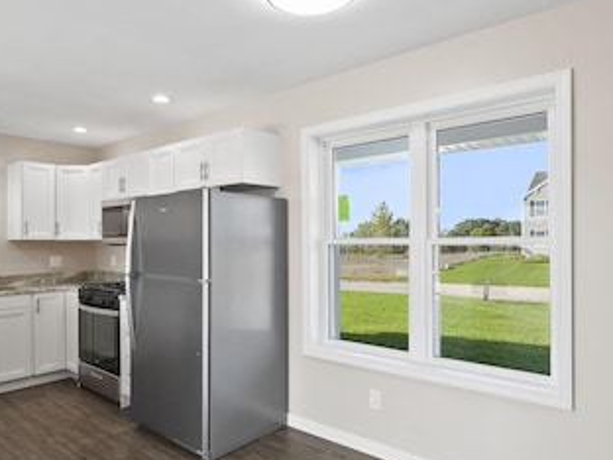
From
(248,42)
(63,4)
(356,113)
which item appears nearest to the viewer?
(63,4)

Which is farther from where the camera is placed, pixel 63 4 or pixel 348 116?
pixel 348 116

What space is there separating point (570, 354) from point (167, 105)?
3279 millimetres

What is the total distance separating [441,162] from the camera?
2.98 metres

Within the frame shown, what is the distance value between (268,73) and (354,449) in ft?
8.48

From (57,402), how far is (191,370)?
179 centimetres

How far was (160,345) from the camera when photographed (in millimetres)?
3206

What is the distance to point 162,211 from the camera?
10.6ft

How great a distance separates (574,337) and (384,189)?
144 centimetres

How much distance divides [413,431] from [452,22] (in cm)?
234

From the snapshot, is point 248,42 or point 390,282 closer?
point 248,42

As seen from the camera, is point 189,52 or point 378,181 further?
point 378,181

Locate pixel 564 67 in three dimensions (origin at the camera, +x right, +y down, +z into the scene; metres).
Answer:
(1.25, -0.79, 2.41)

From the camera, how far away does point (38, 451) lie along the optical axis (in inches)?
115

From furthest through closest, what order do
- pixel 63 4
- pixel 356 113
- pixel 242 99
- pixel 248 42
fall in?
pixel 242 99 → pixel 356 113 → pixel 248 42 → pixel 63 4

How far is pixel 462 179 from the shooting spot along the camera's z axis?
2890 millimetres

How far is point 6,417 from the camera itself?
3482 mm

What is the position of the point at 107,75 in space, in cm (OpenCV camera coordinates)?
(-138, -105, 312)

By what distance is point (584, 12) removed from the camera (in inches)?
92.8

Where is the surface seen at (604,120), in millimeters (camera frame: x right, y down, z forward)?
(1382, -506, 2311)

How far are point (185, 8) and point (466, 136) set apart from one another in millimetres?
1745

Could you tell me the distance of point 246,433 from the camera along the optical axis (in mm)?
3121

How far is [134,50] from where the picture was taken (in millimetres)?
2722
